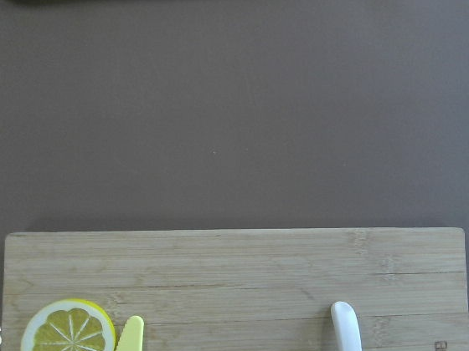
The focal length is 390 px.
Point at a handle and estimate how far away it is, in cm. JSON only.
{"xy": [343, 315], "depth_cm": 26.6}
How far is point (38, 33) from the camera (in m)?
0.289
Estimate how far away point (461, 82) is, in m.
0.325
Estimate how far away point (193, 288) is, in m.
0.268
